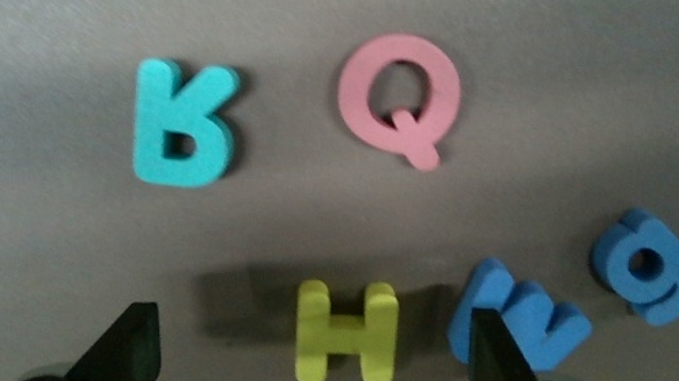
[request] Swinging the camera right or left would put the teal letter seen at (185, 124) farther from the centre of view. Which is it?
[reply] right
[request] If the teal letter seen at (185, 124) is tapped gently on its left side as the camera sees it, so it shifts a bit, are the blue round letter seen at (648, 267) and the teal letter seen at (185, 124) further apart or closer together afterwards?
[reply] closer together
[request] If y grows downward from the top of the photo, does the blue round letter seen at (648, 267) have a smaller y than the teal letter seen at (185, 124)?
[reply] no
